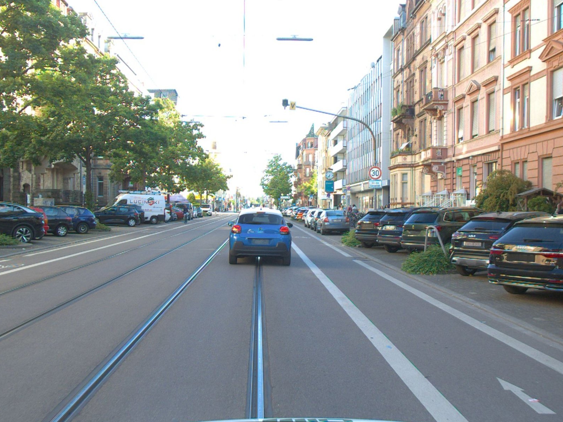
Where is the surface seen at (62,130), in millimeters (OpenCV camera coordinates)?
(-12690, -4459, 32762)

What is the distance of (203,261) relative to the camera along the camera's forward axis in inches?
628

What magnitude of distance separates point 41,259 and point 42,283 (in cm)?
615

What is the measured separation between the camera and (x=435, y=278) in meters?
13.5

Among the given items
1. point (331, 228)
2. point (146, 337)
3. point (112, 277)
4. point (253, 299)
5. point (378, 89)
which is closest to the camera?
point (146, 337)

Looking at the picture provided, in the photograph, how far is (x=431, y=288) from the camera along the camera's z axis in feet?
39.1

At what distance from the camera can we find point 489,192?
85.9 feet

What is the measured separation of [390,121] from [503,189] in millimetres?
33458

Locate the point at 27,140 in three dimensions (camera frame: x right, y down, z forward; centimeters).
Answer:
(-1462, -388, 3263)

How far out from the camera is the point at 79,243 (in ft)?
82.5

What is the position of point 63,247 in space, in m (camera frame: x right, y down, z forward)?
(-8.74, 1.40, 22.74)

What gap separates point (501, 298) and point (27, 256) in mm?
14975

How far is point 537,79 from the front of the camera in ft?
86.3

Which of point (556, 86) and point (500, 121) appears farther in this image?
point (500, 121)

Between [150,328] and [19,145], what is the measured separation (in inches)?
1183

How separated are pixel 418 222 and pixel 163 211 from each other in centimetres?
3428

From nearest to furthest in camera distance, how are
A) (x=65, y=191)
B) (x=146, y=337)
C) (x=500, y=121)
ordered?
1. (x=146, y=337)
2. (x=500, y=121)
3. (x=65, y=191)

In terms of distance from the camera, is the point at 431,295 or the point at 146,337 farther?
the point at 431,295

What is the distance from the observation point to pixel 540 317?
28.3ft

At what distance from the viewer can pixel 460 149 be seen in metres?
36.3

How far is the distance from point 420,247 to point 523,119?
13681 millimetres

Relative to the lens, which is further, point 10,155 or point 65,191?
point 65,191

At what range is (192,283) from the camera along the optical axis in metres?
11.6
